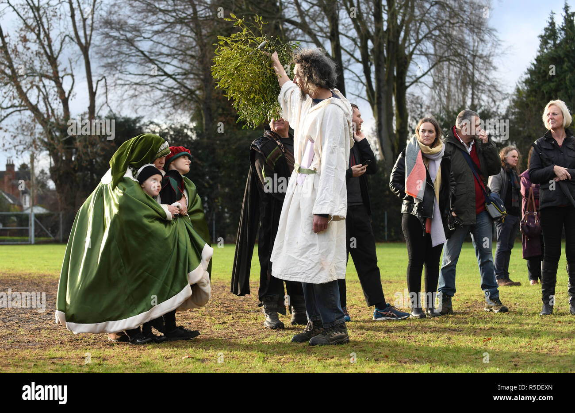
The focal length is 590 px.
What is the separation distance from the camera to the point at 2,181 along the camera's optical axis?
3145 inches

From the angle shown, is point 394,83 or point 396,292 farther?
point 394,83

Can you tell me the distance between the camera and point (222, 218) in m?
26.5

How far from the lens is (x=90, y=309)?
5062 millimetres

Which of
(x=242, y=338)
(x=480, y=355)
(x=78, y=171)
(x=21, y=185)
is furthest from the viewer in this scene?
(x=78, y=171)

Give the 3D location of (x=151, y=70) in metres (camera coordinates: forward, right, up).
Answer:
(28.45, -6.60, 6.57)

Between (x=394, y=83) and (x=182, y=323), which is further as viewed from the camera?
(x=394, y=83)

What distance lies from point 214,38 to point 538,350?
21.7 metres

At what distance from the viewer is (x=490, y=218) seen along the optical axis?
6984 mm

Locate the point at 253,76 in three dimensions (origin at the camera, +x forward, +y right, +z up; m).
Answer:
(5.49, -0.32, 1.21)

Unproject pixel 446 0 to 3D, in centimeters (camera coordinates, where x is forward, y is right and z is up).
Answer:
(2350, 633, 821)

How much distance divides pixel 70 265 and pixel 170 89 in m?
24.8

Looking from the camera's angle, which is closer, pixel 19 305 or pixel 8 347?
pixel 8 347

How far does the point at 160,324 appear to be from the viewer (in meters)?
5.46

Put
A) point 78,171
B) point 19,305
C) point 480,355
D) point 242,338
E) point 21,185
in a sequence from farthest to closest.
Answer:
1. point 78,171
2. point 21,185
3. point 19,305
4. point 242,338
5. point 480,355

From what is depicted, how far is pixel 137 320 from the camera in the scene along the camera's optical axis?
200 inches

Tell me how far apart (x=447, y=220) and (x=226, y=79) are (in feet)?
9.69

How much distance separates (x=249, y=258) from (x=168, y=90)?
24106 millimetres

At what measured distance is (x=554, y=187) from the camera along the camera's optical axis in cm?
637

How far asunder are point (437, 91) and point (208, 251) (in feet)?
87.4

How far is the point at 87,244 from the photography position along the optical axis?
5262mm

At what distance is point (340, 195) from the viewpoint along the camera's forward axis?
187 inches

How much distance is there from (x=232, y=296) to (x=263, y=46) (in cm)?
439
